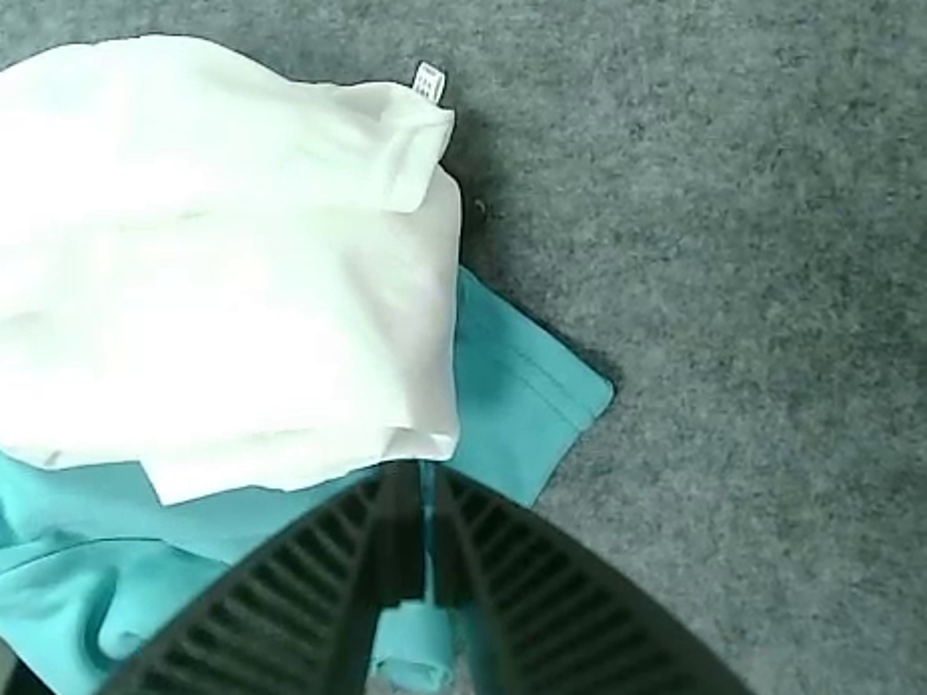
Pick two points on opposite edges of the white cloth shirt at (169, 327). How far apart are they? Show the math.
Real size ≈ 12.2 cm
Opposite edges: (168, 501), (173, 37)
Size in the image = √((173 - 168)² + (501 - 37)²) = 464 px
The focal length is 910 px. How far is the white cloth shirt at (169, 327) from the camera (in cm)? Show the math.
Distance = focal length · real size / size in the image = 910 · 12.2 / 464 = 23.9 cm
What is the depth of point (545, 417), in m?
0.273
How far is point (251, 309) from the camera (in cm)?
22.2
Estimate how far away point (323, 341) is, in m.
0.219
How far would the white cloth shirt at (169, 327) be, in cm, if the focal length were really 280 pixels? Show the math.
Distance = focal length · real size / size in the image = 280 · 12.2 / 464 = 7.4 cm
